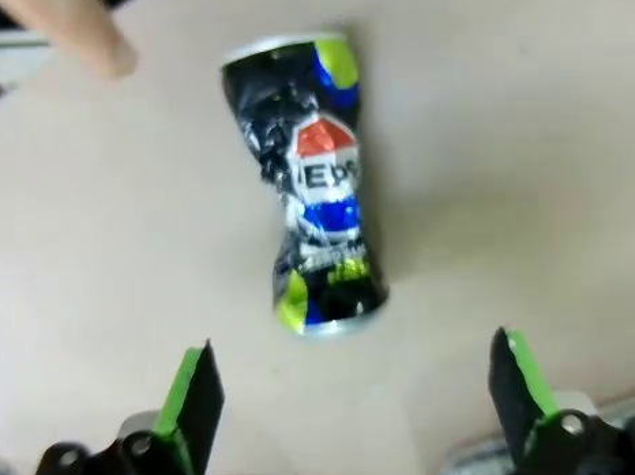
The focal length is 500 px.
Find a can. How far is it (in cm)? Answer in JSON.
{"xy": [307, 181], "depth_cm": 18.0}
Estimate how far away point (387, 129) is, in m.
0.21
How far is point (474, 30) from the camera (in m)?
0.19
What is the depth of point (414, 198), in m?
0.22
